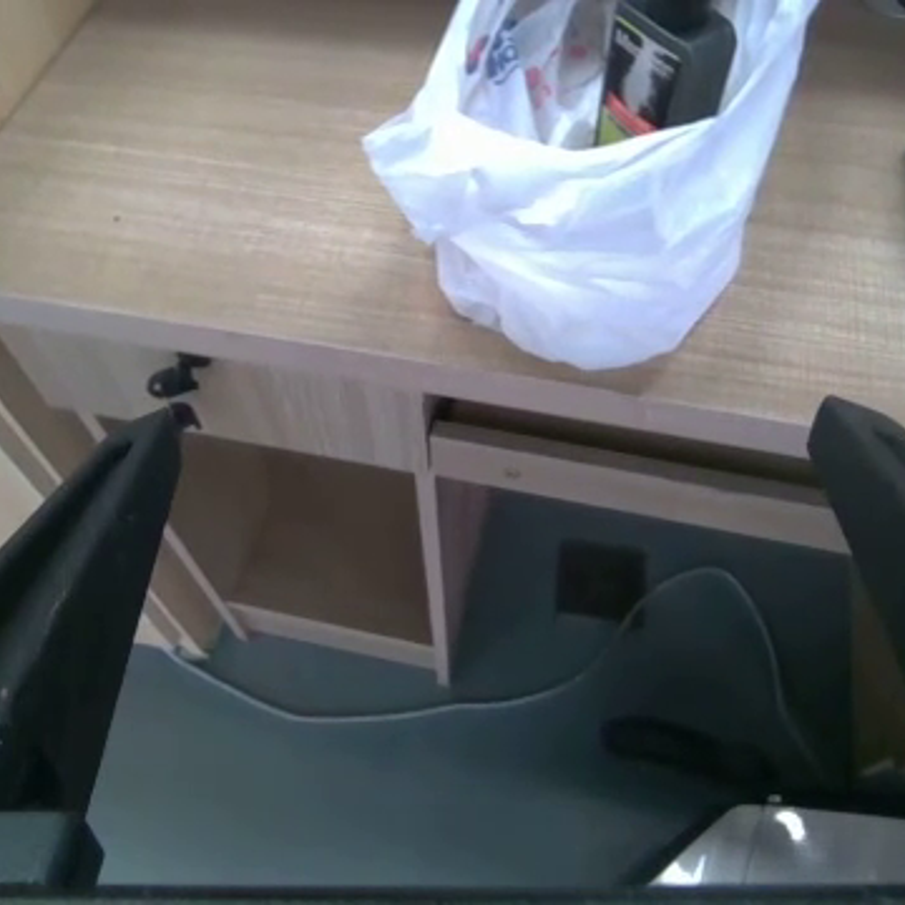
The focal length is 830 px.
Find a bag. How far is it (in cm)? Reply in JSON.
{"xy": [592, 227], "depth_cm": 33.3}
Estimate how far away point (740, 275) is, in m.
0.450
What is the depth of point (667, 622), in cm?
105.0
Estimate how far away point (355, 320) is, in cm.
44.0
